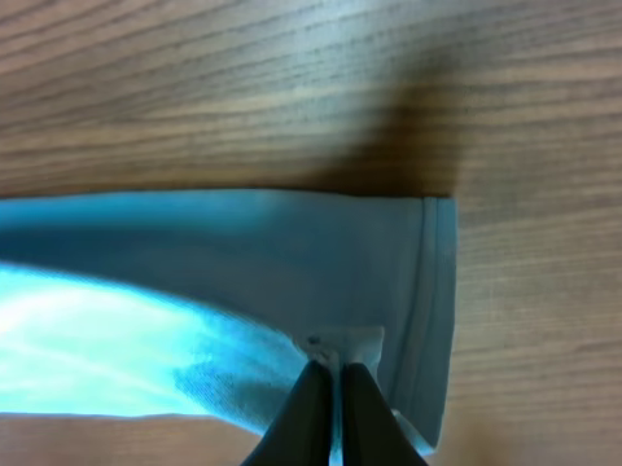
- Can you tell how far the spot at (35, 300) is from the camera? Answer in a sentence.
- The spot at (35, 300) appears at a camera distance of 10.8 in.
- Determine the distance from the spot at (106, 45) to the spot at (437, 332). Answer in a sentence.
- The estimated distance from the spot at (437, 332) to the spot at (106, 45) is 8.6 in.
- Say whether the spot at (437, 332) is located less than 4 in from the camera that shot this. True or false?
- False
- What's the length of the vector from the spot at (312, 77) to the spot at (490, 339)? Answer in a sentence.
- In the real scene, the spot at (312, 77) and the spot at (490, 339) are separated by 7.1 in, point to point.
